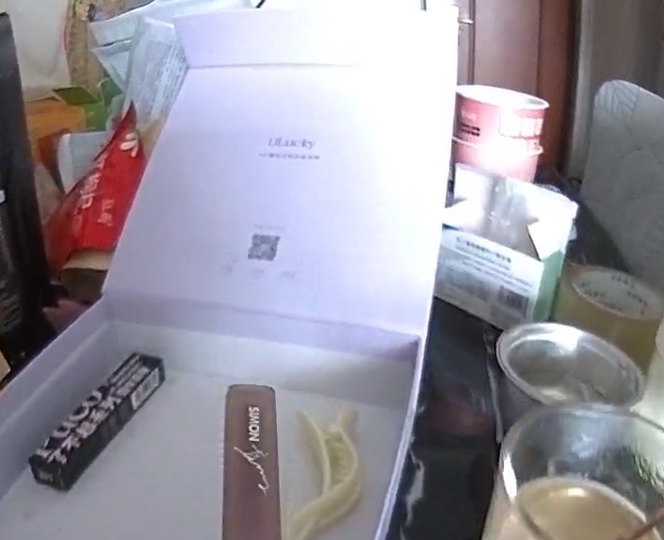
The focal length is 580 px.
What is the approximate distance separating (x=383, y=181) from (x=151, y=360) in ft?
0.66

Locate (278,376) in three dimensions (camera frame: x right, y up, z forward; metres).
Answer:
(-0.035, -0.070, 0.378)

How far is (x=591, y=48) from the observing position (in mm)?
3176

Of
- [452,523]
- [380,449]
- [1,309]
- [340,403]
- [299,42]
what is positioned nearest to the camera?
[452,523]

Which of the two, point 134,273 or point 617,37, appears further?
point 617,37

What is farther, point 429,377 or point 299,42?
point 299,42

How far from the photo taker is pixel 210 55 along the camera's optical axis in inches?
18.48

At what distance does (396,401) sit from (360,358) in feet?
0.12

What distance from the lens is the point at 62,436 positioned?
11.99 inches

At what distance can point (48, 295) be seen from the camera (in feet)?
1.41

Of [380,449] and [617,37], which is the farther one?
[617,37]

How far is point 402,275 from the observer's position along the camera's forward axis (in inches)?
14.27

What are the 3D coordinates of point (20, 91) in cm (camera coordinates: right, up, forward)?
(-21.9, 14.5, 37.4)

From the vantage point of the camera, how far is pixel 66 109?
0.61 metres

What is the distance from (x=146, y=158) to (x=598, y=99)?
692mm

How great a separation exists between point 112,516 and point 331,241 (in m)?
0.22

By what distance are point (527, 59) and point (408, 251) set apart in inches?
147.47

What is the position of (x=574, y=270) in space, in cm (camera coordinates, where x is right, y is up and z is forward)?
(20.9, 1.0, 47.4)

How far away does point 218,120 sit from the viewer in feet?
1.46

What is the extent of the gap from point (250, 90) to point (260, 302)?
192 mm

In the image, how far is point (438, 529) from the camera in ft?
0.92

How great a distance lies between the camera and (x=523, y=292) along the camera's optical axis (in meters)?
0.45

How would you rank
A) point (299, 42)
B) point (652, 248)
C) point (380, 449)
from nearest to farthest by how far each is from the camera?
1. point (380, 449)
2. point (299, 42)
3. point (652, 248)
